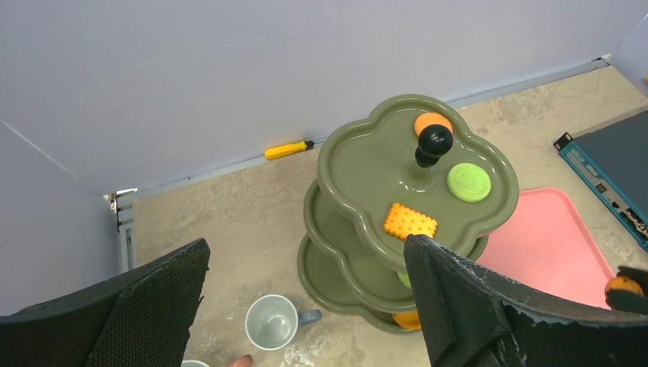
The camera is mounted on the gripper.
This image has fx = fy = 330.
Rotate the picture 90 degrees anticlockwise: which edge, top or bottom, is the green round pastry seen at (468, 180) now closer to?
[1] bottom
[2] top

[2]

With pixel x growing to the right, is the green round pastry's x-coordinate larger or smaller than the gripper's in the camera image?
[1] larger
[2] smaller

[1]

